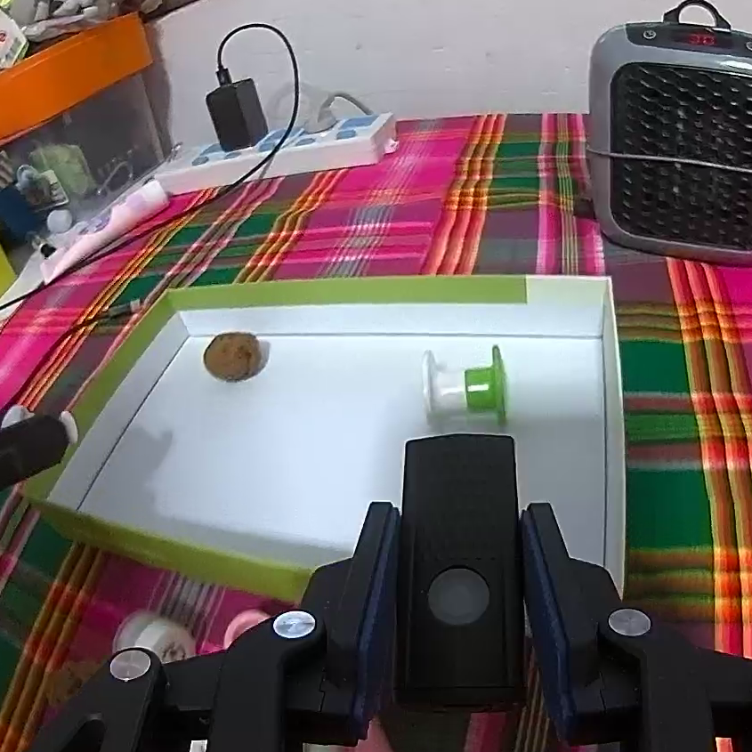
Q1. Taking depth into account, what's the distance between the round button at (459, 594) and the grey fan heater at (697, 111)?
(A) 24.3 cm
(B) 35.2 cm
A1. A

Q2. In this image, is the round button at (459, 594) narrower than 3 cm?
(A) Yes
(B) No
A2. A

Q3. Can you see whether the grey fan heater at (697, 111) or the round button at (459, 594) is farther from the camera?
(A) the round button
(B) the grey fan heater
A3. B

